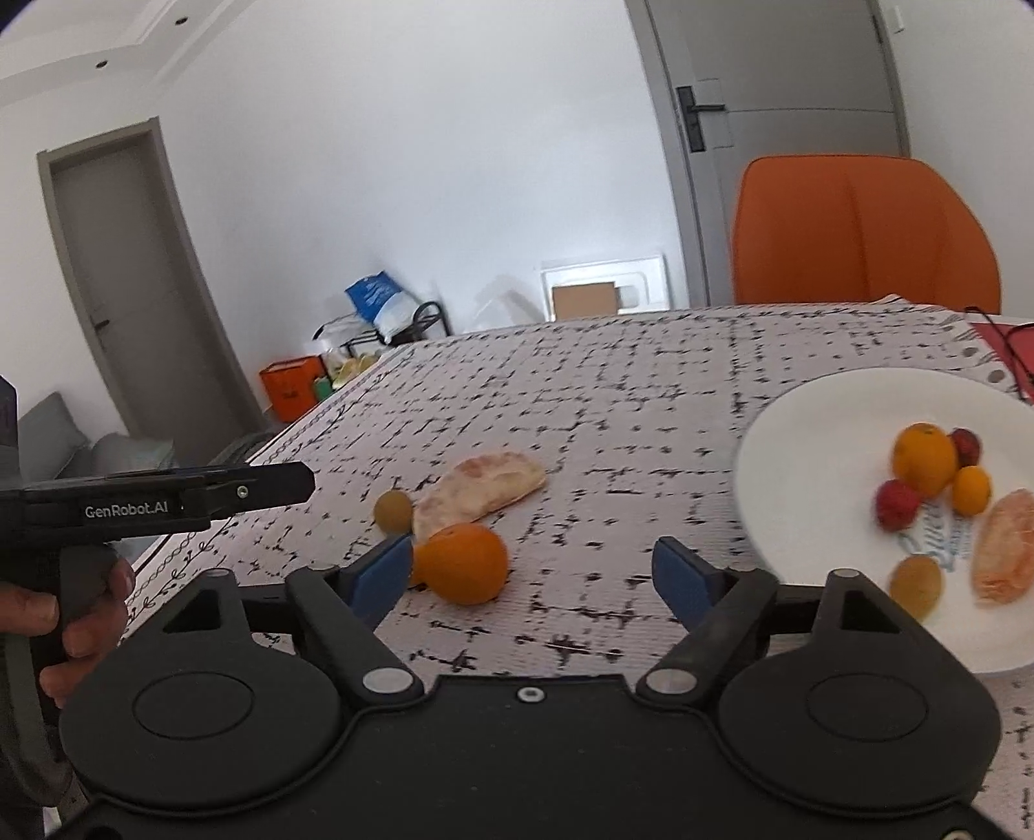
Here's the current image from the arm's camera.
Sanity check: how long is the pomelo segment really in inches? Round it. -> 3 in
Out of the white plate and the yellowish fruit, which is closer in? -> The white plate
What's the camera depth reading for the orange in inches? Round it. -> 8 in
